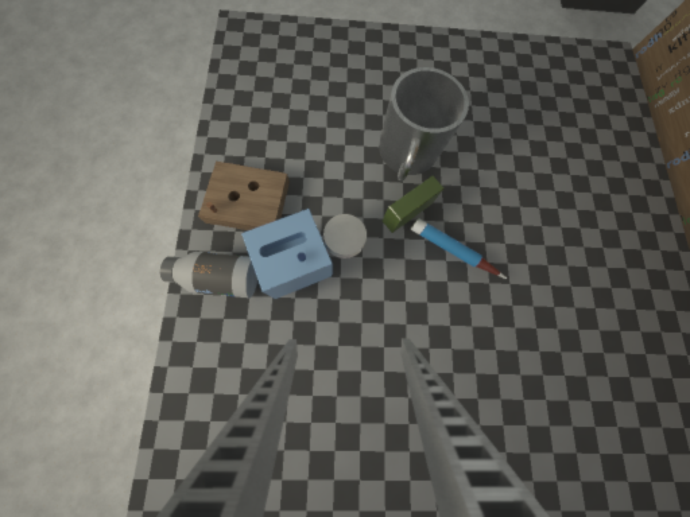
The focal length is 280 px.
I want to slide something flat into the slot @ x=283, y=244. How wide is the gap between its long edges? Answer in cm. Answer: 1.3
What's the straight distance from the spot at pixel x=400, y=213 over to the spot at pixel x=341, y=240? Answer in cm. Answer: 7.9
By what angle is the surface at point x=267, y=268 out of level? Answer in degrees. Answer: 0
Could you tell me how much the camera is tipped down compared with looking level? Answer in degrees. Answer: 75
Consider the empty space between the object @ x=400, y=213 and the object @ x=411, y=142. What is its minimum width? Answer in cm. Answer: 1.8
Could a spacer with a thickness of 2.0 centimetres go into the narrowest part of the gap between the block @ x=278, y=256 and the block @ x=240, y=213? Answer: no
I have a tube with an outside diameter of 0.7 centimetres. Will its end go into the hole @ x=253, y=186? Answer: yes
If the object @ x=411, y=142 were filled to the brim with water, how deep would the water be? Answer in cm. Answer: 8.8
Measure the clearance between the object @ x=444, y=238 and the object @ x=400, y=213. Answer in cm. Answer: 0.6
